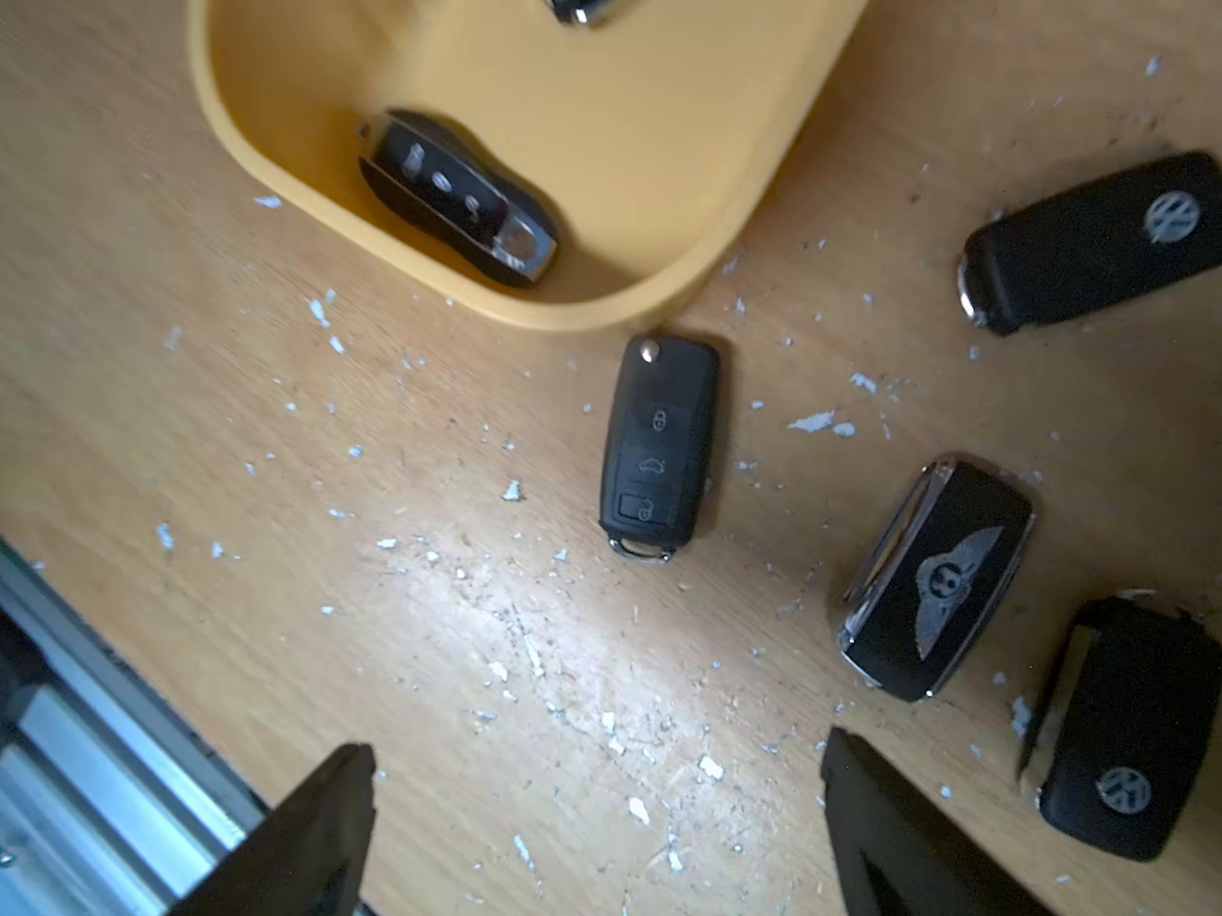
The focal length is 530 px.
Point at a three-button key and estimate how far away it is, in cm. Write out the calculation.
Position in the image: (659, 449)
Endpoints: (607, 437), (711, 456)
Span in the image = sqrt((711 - 607)**2 + (456 - 437)**2) = 106 px
Actual span ~ 3.4 cm
Depth = focal length * actual span / span in the image = 530 * 3.4 / 106 = 17.0 cm
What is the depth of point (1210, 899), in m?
0.15
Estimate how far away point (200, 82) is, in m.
0.14
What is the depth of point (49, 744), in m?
0.23
